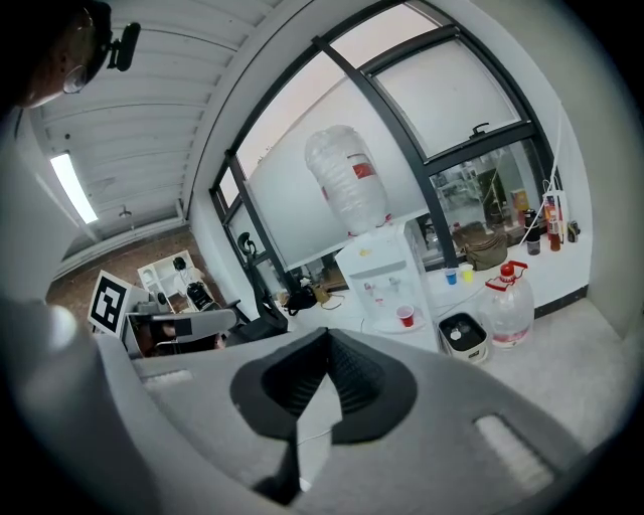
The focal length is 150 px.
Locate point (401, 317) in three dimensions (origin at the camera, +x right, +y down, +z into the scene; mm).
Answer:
(310, 255, 547)

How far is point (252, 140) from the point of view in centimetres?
149.8

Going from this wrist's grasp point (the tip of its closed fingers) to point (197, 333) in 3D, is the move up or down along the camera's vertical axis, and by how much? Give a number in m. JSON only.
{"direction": "down", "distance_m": 0.040}

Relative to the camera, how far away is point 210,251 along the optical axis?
92.74 inches

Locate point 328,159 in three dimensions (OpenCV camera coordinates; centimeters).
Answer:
(1.5, -37.1, 54.1)

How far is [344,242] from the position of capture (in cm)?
132.4

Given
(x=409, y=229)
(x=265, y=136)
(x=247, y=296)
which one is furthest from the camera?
(x=247, y=296)

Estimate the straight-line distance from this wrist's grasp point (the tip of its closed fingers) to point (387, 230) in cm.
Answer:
52.4

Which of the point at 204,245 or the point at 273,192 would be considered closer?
the point at 273,192

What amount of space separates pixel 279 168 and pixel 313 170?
1.037m

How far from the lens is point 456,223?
0.860m

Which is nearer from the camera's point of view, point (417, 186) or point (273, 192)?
point (417, 186)

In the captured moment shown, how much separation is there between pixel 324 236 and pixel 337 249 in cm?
17.3

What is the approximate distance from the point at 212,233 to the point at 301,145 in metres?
1.988

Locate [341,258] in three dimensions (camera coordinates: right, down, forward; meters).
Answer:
(0.071, 0.017, 0.636)

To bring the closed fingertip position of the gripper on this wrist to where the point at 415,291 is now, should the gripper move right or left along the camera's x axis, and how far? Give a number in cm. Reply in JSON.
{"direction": "right", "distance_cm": 35.5}

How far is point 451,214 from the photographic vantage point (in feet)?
2.805

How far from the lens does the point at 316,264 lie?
1.668 m

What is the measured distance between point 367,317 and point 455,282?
57.1 centimetres

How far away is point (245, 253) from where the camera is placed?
109.3 cm

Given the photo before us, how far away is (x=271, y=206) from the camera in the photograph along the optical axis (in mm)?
1658

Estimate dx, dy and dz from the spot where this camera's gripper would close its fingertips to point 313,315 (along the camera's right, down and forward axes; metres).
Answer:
(-0.094, 0.500, 1.204)

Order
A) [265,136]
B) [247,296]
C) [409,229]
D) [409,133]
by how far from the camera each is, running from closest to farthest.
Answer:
[409,229], [409,133], [265,136], [247,296]

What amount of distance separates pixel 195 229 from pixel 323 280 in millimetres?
2860

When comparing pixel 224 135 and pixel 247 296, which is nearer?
pixel 224 135

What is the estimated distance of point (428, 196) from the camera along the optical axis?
2.643ft

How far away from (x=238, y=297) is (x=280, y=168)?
204.8 centimetres
